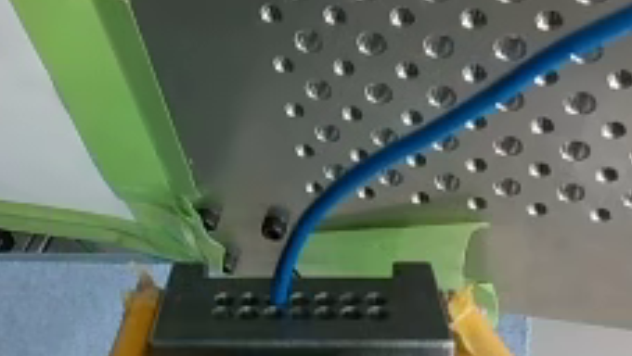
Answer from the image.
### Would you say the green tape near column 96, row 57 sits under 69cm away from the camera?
yes

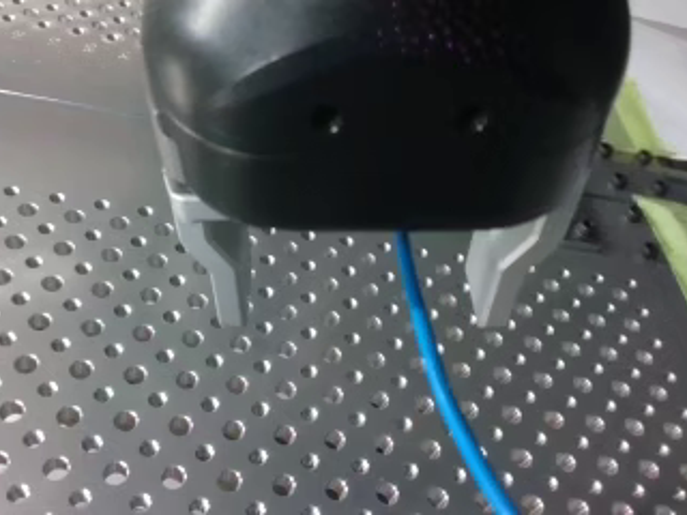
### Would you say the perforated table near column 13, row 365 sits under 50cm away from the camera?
yes

